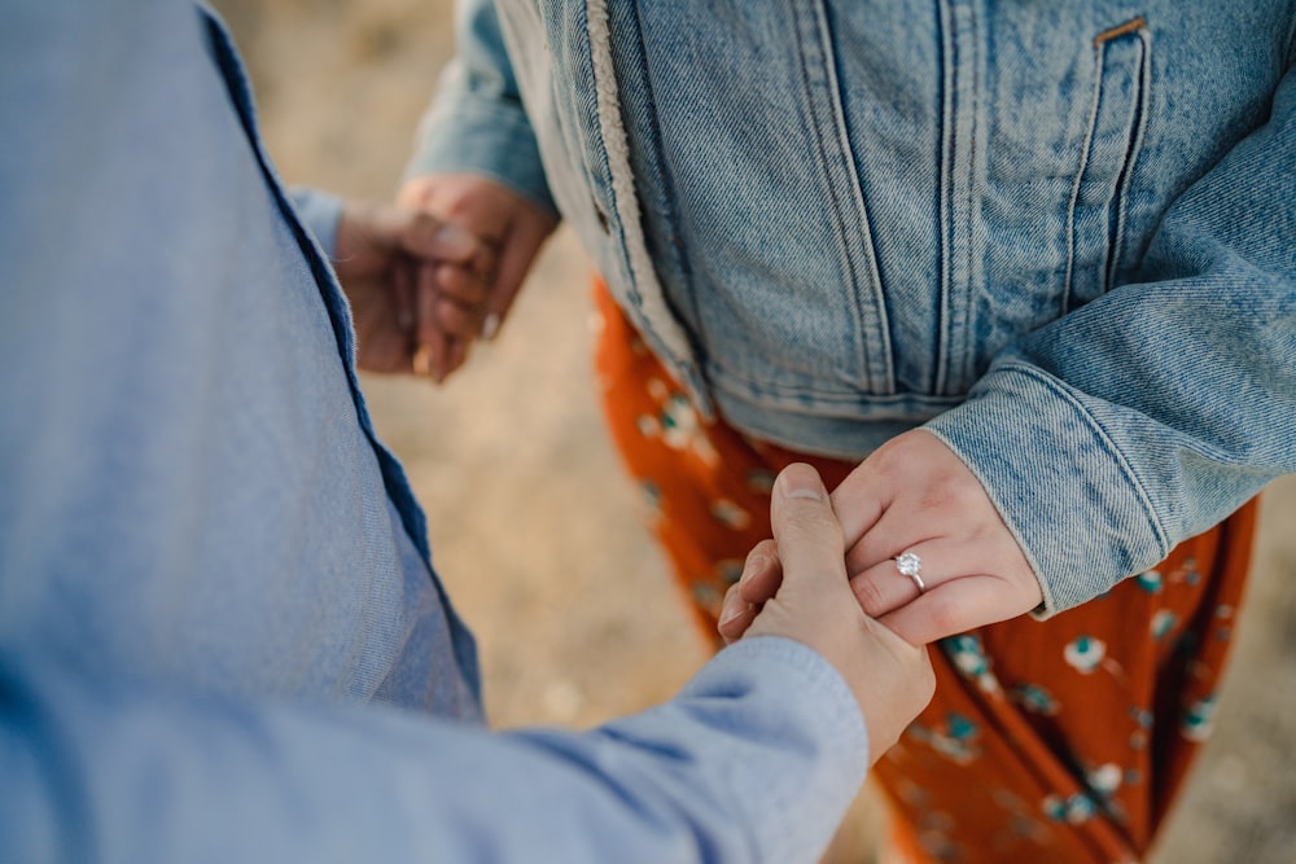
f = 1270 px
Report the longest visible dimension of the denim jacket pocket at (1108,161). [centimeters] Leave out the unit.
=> 12.9
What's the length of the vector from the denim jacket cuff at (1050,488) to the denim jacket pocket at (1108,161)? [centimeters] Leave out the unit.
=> 14.9
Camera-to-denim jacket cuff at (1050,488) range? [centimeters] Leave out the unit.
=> 57.1
